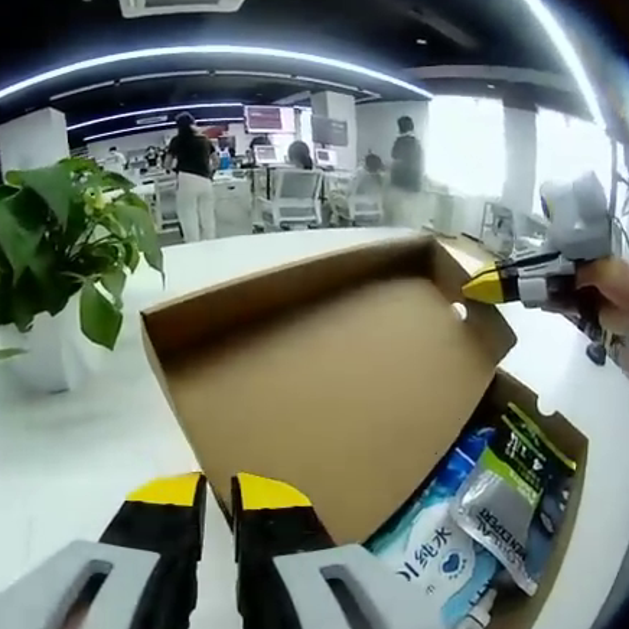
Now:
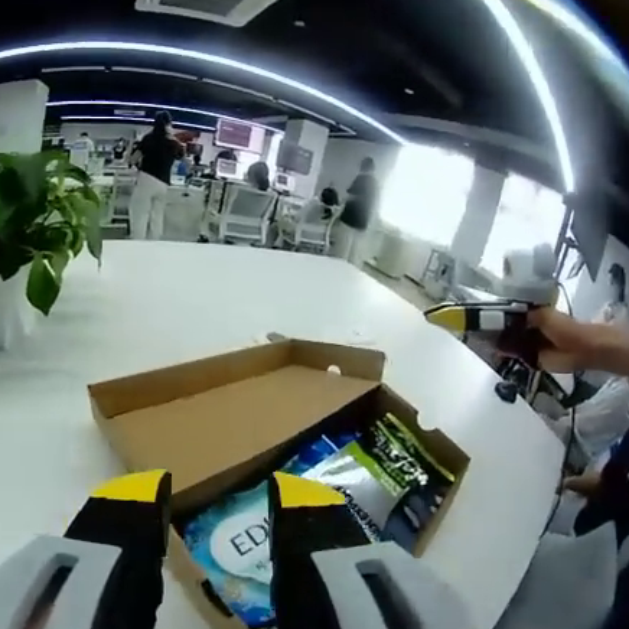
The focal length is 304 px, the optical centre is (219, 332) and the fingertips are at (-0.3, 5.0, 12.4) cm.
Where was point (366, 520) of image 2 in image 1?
[508, 541]
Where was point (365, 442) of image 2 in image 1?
[497, 445]
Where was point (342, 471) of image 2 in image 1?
[482, 487]
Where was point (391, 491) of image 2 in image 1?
[528, 498]
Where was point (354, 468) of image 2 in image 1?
[492, 480]
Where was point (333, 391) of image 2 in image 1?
[458, 389]
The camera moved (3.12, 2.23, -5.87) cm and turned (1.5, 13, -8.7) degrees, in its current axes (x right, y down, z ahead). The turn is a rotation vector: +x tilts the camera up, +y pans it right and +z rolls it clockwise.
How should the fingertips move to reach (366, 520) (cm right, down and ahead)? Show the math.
Same point in image 1: (508, 541)
Lens distortion: too large to triangulate
Depth: about 18.8 cm
Right of the camera: about 11.7 cm
Down from the camera: about 15.0 cm
Offset = (right, down, depth) - fingertips = (11.7, 15.0, 18.8) - (-0.3, 5.0, 12.4) = (12.0, 10.0, 6.4) cm
Between the fingers? no
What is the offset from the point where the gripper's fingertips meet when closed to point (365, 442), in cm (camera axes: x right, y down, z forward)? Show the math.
Same point in image 1: (497, 445)
Lens distortion: too large to triangulate
Depth: about 25.8 cm
Right of the camera: about 14.2 cm
Down from the camera: about 10.6 cm
Offset = (right, down, depth) - fingertips = (14.2, 10.6, 25.8) - (-0.3, 5.0, 12.4) = (14.5, 5.6, 13.4) cm
Between the fingers? no
